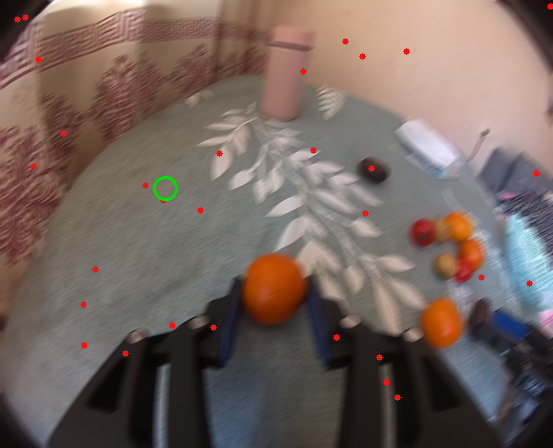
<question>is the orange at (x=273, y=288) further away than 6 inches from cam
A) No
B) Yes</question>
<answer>A</answer>
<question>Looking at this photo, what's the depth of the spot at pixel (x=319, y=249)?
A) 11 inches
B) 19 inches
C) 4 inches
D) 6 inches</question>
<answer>D</answer>
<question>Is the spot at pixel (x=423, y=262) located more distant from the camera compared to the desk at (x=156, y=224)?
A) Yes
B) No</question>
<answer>A</answer>
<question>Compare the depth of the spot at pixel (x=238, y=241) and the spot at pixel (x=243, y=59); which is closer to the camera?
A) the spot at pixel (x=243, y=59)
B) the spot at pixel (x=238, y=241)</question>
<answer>B</answer>
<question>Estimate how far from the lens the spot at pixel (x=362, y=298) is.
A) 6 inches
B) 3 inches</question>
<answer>A</answer>
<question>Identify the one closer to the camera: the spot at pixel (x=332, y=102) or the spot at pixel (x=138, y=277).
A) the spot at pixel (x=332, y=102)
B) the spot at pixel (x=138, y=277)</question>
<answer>B</answer>
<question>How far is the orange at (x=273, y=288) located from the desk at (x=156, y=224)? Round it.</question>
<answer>4 inches</answer>
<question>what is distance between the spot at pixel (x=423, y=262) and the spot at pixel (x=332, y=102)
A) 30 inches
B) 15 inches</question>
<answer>B</answer>
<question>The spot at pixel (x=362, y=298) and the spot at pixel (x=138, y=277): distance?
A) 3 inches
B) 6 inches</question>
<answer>B</answer>
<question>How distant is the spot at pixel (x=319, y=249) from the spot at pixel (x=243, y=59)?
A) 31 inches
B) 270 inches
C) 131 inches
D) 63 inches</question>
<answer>A</answer>
